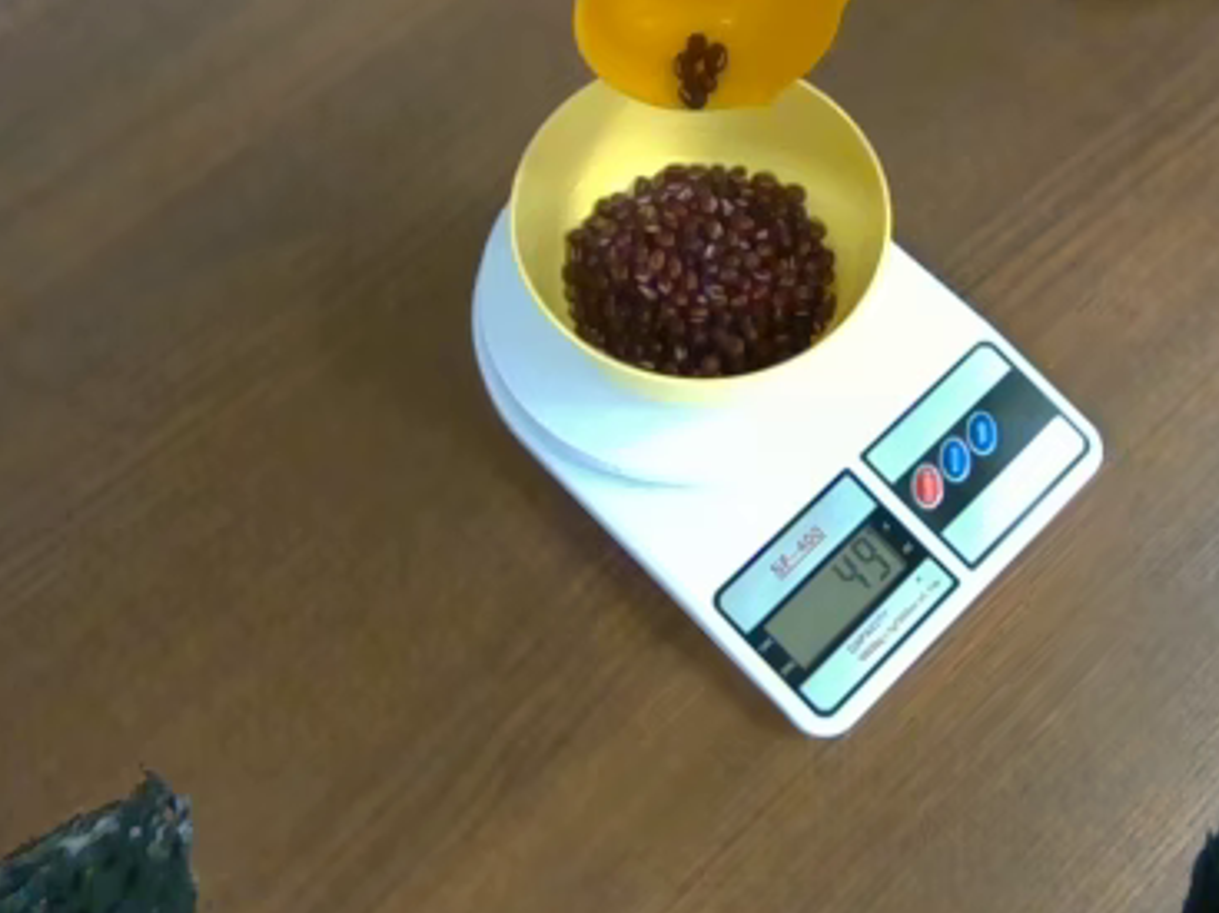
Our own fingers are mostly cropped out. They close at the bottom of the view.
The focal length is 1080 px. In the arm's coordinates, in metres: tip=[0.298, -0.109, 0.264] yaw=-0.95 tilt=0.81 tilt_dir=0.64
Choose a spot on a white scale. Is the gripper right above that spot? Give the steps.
White scale: pixel (825, 516)
Where the gripper would land: (714, 885)
Error right in the picture ≈ 0.037 m
Error up in the picture ≈ 0.121 m
Picture right, in the arm's axes = (cos(yaw), sin(yaw)) = (cos(-0.95), sin(-0.95)) = (0.582, -0.813)
Picture up, in the arm's axes = (-sin(yaw), cos(yaw)) = (0.813, 0.582)
Move = error right * picture right + error up * picture up = 0.037 * (0.582, -0.813) + 0.121 * (0.813, 0.582) = (0.120, 0.040) m
Goal = tip + move = (0.298, -0.109) + (0.120, 0.040) = (0.418, -0.069) m
Length of the move = sqrt(0.120^2 + 0.040^2) = 0.126 m
Lined up (within 0.02 m)? 0.126 >= 0.02, so no
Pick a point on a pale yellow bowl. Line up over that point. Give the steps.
Pale yellow bowl: pixel (612, 137)
Where the gripper would land: (714, 885)
Error right in the picture ≈ -0.037 m
Error up in the picture ≈ 0.243 m
Picture right, in the arm's axes = (cos(yaw), sin(yaw)) = (cos(-0.95), sin(-0.95)) = (0.582, -0.813)
Picture up, in the arm's axes = (-sin(yaw), cos(yaw)) = (0.813, 0.582)
Move = error right * picture right + error up * picture up = -0.037 * (0.582, -0.813) + 0.243 * (0.813, 0.582) = (0.176, 0.172) m
Goal = tip + move = (0.298, -0.109) + (0.176, 0.172) = (0.474, 0.063) m
Length of the move = sqrt(0.176^2 + 0.172^2) = 0.246 m
Lined up before the move (within 0.02 m)? 0.246 >= 0.02, so no
